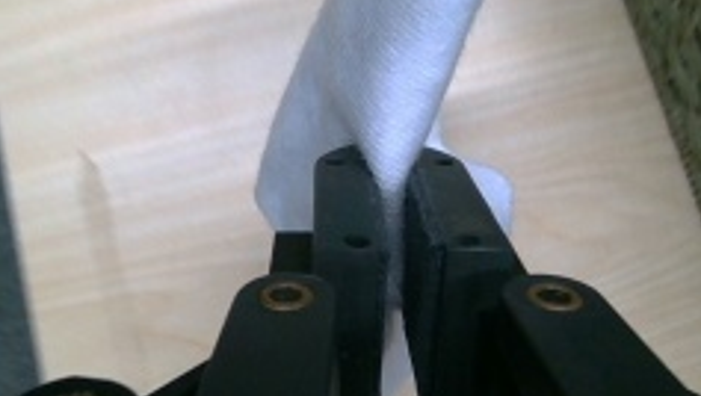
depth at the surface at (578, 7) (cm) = 24.4
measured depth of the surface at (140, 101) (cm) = 23.9
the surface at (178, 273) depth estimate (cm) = 22.8
